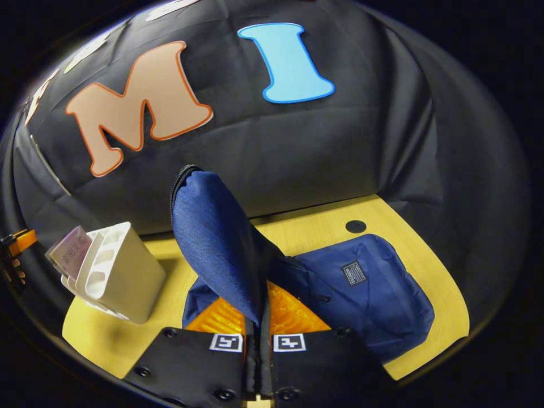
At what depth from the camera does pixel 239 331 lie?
0.073 m

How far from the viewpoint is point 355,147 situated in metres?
0.411

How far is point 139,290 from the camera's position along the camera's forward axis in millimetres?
279

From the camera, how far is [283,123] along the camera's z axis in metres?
0.360

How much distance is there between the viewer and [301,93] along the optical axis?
1.065ft

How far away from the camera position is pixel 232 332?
0.071 metres

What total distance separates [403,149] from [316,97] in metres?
0.324

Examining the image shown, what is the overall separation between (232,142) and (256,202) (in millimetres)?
183

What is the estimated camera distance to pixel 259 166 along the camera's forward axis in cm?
41.1

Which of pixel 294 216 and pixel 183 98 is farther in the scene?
pixel 294 216

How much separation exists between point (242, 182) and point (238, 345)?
1.308 ft

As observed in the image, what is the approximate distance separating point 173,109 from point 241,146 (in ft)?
0.617

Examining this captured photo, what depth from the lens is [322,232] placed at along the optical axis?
1.408 ft

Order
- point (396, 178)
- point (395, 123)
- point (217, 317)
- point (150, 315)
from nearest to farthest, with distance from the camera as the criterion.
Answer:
point (217, 317) → point (150, 315) → point (395, 123) → point (396, 178)

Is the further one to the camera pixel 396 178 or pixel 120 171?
pixel 396 178

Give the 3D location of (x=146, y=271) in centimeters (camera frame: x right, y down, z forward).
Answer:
(-29.6, 18.0, 32.7)

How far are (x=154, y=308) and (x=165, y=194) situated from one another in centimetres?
34.3

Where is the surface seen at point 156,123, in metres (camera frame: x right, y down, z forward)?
(-0.254, -0.208, 0.308)

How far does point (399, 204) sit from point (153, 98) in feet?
2.601

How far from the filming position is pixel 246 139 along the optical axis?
37.1cm

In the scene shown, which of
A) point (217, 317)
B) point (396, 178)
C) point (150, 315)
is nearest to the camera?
point (217, 317)

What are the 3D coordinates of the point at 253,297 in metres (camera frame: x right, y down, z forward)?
(-0.010, 0.063, 0.094)

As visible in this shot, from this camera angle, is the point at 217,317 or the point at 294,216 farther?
the point at 294,216
